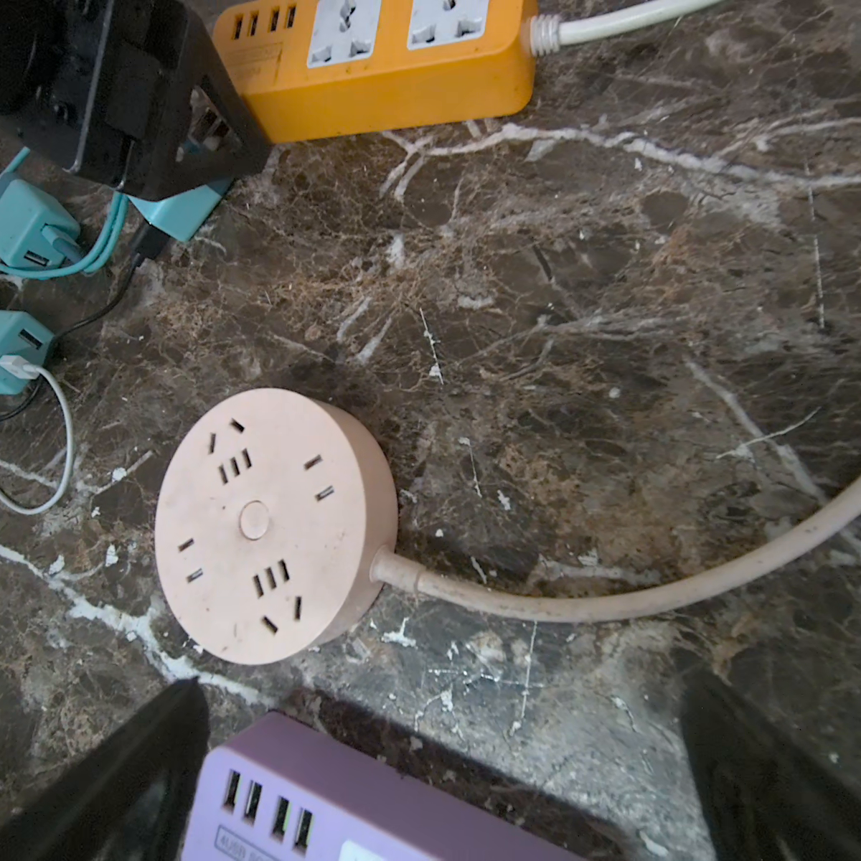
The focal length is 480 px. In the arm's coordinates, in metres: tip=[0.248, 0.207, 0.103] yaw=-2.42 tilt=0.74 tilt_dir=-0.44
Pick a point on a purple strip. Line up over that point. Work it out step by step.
Purple strip: at (352, 797)
Going straight down, the gripper lands at: (518, 625)
Offset right in the image ≈ -0.058 m
Offset up in the image ≈ -0.054 m
Image right, in the arm's axes = (cos(yaw), sin(yaw)) = (cos(-2.42), sin(-2.42)) = (-0.751, -0.661)
Image up, in the arm's axes = (-sin(yaw), cos(yaw)) = (0.661, -0.751)
Move = offset right * image right + offset up * image up = -0.058 * (-0.751, -0.661) + (-0.054) * (0.661, -0.751) = (0.008, 0.079) m
Goal = tip + move = (0.248, 0.207) + (0.008, 0.079) = (0.256, 0.286) m
Length of the move = sqrt(0.008^2 + 0.079^2) = 0.079 m
Lined up to begin with (within 0.02 m)? 0.079 >= 0.02, so no
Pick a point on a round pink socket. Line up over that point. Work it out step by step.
Round pink socket: at (272, 521)
Going straight down, the gripper lands at: (518, 625)
Offset right in the image ≈ -0.091 m
Offset up in the image ≈ 0.034 m
Image right, in the arm's axes = (cos(yaw), sin(yaw)) = (cos(-2.42), sin(-2.42)) = (-0.751, -0.661)
Image up, in the arm's axes = (-sin(yaw), cos(yaw)) = (0.661, -0.751)
Move = offset right * image right + offset up * image up = -0.091 * (-0.751, -0.661) + 0.034 * (0.661, -0.751) = (0.091, 0.035) m
Goal = tip + move = (0.248, 0.207) + (0.091, 0.035) = (0.339, 0.242) m
Length of the move = sqrt(0.091^2 + 0.035^2) = 0.097 m
Lined up to begin with (within 0.02 m)? 0.097 >= 0.02, so no
